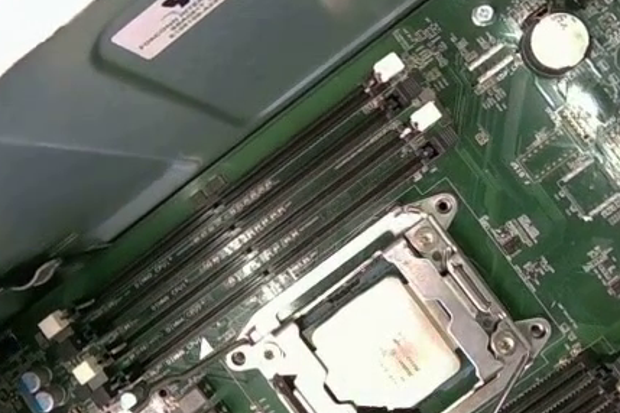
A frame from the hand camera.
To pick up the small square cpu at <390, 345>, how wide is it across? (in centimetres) roughly 4 centimetres
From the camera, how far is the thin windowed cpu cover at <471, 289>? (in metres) Close to 0.20 metres.
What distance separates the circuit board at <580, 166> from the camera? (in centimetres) 20 centimetres from the camera.
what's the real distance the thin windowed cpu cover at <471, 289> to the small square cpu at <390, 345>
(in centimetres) About 3 centimetres.
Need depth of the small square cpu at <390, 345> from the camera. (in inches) I'd say 8 inches.
